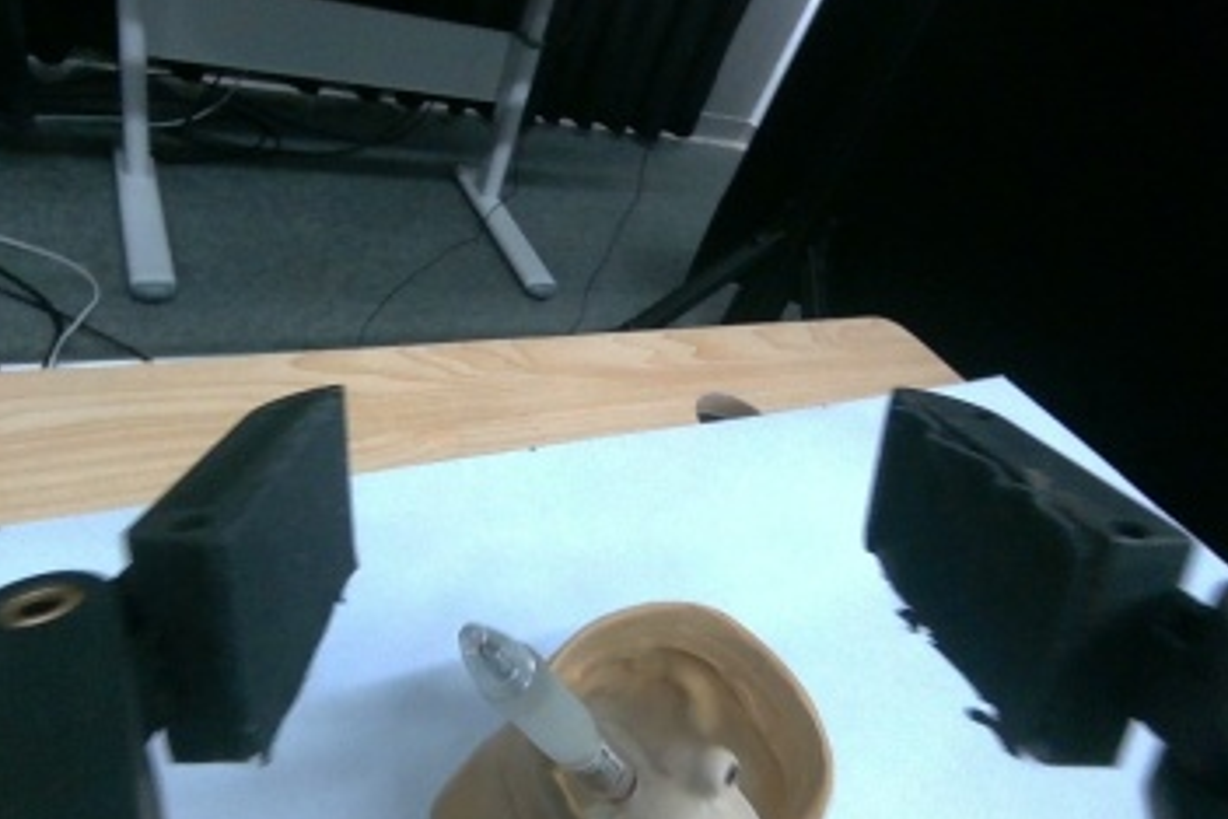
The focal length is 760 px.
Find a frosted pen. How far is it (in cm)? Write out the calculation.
Location: (519, 684)
Opposite edges: (526, 731), (568, 689)
Size in pixels = √((568 - 526)² + (731 - 689)²) = 59 px
True size ≈ 1.0 cm
Distance = focal length × true size / size in pixels = 760 × 1.0 / 59 = 12.9 cm
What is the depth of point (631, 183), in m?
2.19
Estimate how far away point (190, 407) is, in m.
0.33
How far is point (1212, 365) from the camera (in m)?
0.94
